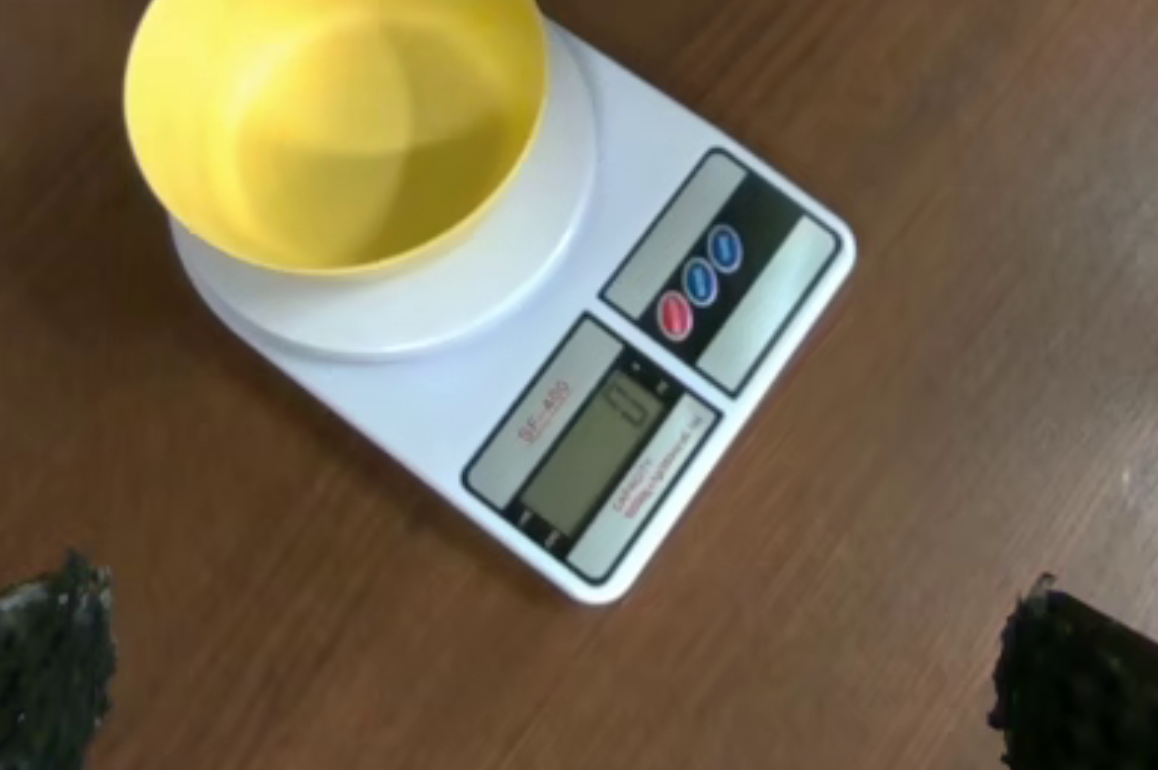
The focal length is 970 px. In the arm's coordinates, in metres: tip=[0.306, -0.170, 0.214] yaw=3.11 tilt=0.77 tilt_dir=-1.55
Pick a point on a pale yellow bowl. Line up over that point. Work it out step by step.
Pale yellow bowl: at (336, 57)
Where the gripper would land: (601, 614)
Offset right in the picture ~ -0.086 m
Offset up in the picture ~ 0.175 m
Picture right, in the arm's axes = (cos(yaw), sin(yaw)) = (cos(3.11), sin(3.11)) = (-1.000, 0.032)
Picture up, in the arm's axes = (-sin(yaw), cos(yaw)) = (-0.032, -1.000)
Move = offset right * picture right + offset up * picture up = -0.086 * (-1.000, 0.032) + 0.175 * (-0.032, -1.000) = (0.080, -0.178) m
Target = tip + move = (0.306, -0.170) + (0.080, -0.178) = (0.386, -0.348) m
Length of the move = sqrt(0.080**2 + (-0.178)**2) = 0.195 m
Lined up already (within 0.02 m)? 0.195 >= 0.02, so no
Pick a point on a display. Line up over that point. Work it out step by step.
Display: at (617, 422)
Where the gripper would land: (601, 614)
Offset right in the picture ~ 0.006 m
Offset up in the picture ~ 0.059 m
Picture right, in the arm's axes = (cos(yaw), sin(yaw)) = (cos(3.11), sin(3.11)) = (-1.000, 0.032)
Picture up, in the arm's axes = (-sin(yaw), cos(yaw)) = (-0.032, -1.000)
Move = offset right * picture right + offset up * picture up = 0.006 * (-1.000, 0.032) + 0.059 * (-0.032, -1.000) = (-0.008, -0.059) m
Target = tip + move = (0.306, -0.170) + (-0.008, -0.059) = (0.298, -0.229) m
Length of the move = sqrt((-0.008)**2 + (-0.059)**2) = 0.060 m
Lined up already (within 0.02 m)? 0.060 >= 0.02, so no
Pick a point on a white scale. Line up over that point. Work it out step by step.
White scale: at (552, 365)
Where the gripper would land: (601, 614)
Offset right in the picture ~ -0.014 m
Offset up in the picture ~ 0.077 m
Picture right, in the arm's axes = (cos(yaw), sin(yaw)) = (cos(3.11), sin(3.11)) = (-1.000, 0.032)
Picture up, in the arm's axes = (-sin(yaw), cos(yaw)) = (-0.032, -1.000)
Move = offset right * picture right + offset up * picture up = -0.014 * (-1.000, 0.032) + 0.077 * (-0.032, -1.000) = (0.012, -0.077) m
Target = tip + move = (0.306, -0.170) + (0.012, -0.077) = (0.318, -0.247) m
Length of the move = sqrt(0.012**2 + (-0.077)**2) = 0.078 m
Lined up already (within 0.02 m)? 0.078 >= 0.02, so no
